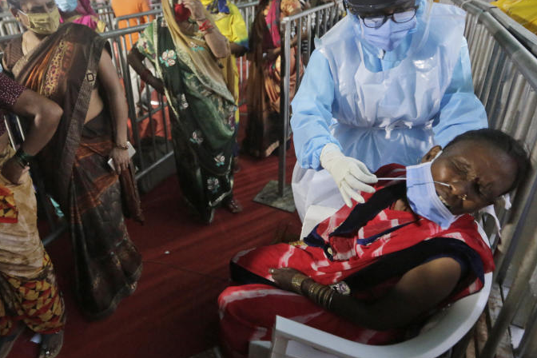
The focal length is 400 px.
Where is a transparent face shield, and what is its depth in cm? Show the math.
Pixel: (395, 3)
Endpoints: (346, 8), (432, 0)
Span in the image = sqrt((432 - 346)^2 + (8 - 0)^2) = 86 px
Actual span ≈ 22.2 cm
Depth = focal length * actual span / span in the image = 400 * 22.2 / 86 = 103.3 cm
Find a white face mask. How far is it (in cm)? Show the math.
Pixel: (426, 196)
Endpoints: (410, 166), (444, 228)
Span in the image = sqrt((444 - 410)^2 + (228 - 166)^2) = 71 px
Actual span ≈ 16.0 cm
Depth = focal length * actual span / span in the image = 400 * 16.0 / 71 = 90.1 cm
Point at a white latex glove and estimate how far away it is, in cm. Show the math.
Pixel: (348, 174)
Endpoints: (324, 146), (365, 200)
Span in the image = sqrt((365 - 324)^2 + (200 - 146)^2) = 68 px
Actual span ≈ 16.3 cm
Depth = focal length * actual span / span in the image = 400 * 16.3 / 68 = 95.9 cm
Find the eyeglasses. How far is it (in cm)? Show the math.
Pixel: (389, 16)
Endpoints: (363, 23), (416, 13)
Span in the image = sqrt((416 - 363)^2 + (23 - 13)^2) = 54 px
Actual span ≈ 14.1 cm
Depth = focal length * actual span / span in the image = 400 * 14.1 / 54 = 104.4 cm
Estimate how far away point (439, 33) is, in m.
1.08
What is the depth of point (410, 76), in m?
1.10
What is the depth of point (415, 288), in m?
0.88
